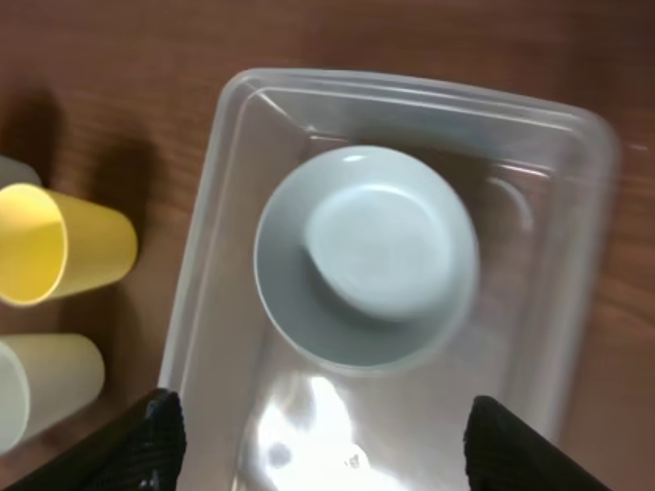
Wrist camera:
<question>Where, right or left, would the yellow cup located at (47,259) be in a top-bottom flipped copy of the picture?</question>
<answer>left</answer>
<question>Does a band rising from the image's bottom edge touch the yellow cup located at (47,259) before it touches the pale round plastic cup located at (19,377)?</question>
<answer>no</answer>
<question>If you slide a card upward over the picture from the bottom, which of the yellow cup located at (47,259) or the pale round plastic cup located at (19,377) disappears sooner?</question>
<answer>the pale round plastic cup</answer>
